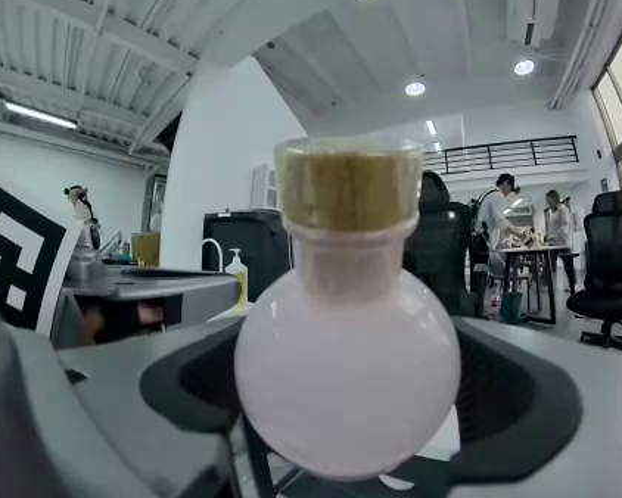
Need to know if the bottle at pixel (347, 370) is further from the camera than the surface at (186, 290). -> No
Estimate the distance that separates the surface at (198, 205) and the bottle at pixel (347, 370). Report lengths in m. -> 1.903 metres
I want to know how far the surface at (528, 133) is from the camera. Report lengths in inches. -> 142.1 inches
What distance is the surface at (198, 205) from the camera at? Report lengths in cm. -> 168.8 centimetres
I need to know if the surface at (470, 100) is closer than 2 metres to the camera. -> No
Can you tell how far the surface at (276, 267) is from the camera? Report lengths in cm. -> 160.1 centimetres
